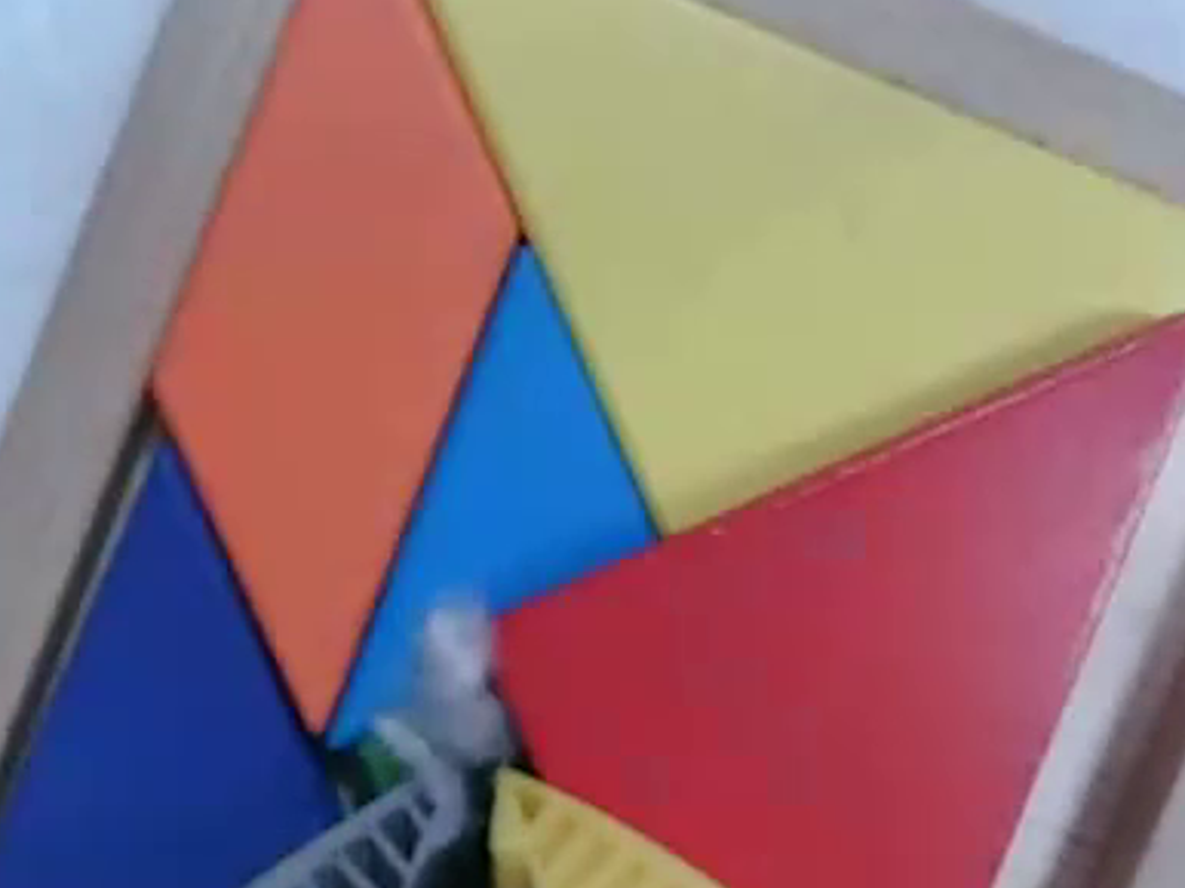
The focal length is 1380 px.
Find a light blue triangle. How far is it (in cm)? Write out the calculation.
Pixel: (514, 502)
Endpoints: (424, 491), (605, 562)
Span in the image = √((605 − 424)² + (562 − 491)²) = 194 px
Physical span ≈ 1.7 cm
Distance from the camera = focal length × physical span ÷ span in the image = 1380 × 1.7 ÷ 194 = 12.1 cm
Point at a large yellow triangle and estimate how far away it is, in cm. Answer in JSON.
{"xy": [787, 253], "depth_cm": 12.3}
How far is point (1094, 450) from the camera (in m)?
0.118
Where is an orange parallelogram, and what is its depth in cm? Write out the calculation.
Pixel: (330, 318)
Endpoints: (200, 247), (472, 353)
Span in the image = √((472 − 200)² + (353 − 247)²) = 292 px
Physical span ≈ 2.5 cm
Distance from the camera = focal length × physical span ÷ span in the image = 1380 × 2.5 ÷ 292 = 11.8 cm
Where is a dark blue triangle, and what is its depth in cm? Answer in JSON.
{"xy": [158, 791], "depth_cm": 12.3}
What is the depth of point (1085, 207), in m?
0.125
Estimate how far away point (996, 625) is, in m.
0.120
